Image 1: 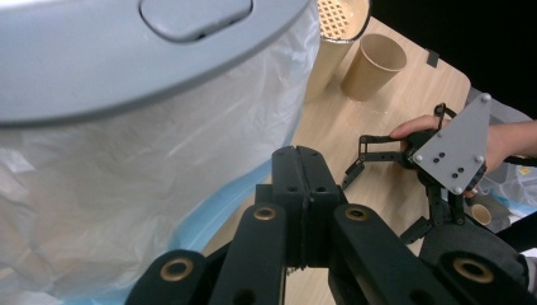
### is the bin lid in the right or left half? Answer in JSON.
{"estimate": "left"}

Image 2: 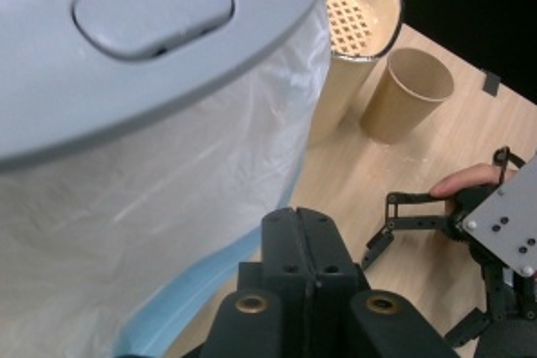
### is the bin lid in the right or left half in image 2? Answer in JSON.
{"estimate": "left"}

